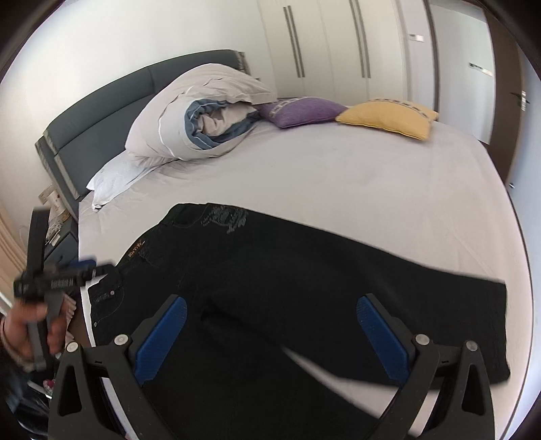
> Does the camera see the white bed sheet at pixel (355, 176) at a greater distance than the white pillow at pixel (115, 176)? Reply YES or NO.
NO.
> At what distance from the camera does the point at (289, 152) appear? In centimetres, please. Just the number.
66.3
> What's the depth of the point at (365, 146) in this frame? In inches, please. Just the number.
24.8
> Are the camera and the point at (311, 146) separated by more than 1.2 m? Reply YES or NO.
NO.
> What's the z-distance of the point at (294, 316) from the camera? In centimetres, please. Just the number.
24.1
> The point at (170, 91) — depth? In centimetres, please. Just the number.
65.7
